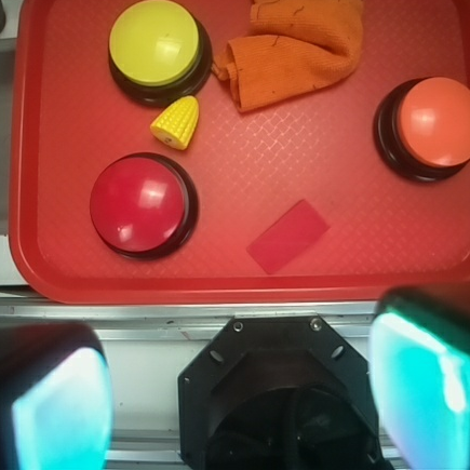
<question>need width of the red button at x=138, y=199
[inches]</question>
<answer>2.9 inches</answer>
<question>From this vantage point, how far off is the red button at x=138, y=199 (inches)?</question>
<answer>10.4 inches</answer>
